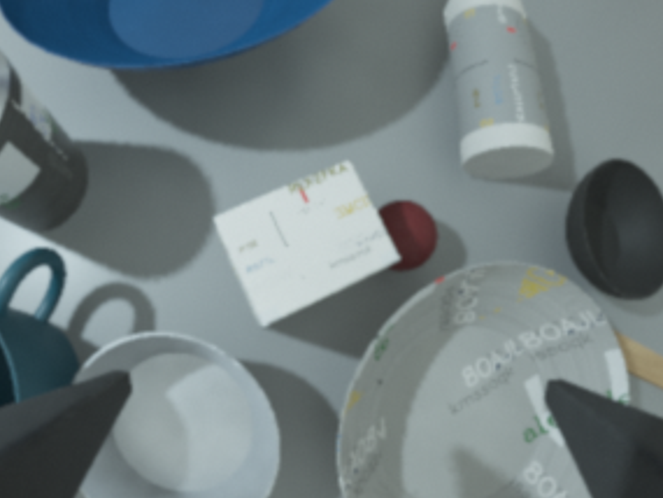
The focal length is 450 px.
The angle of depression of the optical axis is 76°.
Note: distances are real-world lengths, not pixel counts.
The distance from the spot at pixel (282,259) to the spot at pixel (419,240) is 8.5 centimeters.
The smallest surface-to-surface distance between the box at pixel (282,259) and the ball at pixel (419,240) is 0.6 centimeters.
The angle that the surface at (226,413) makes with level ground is 0°.
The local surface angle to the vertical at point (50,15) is 36°.
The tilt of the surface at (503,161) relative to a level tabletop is 90°.
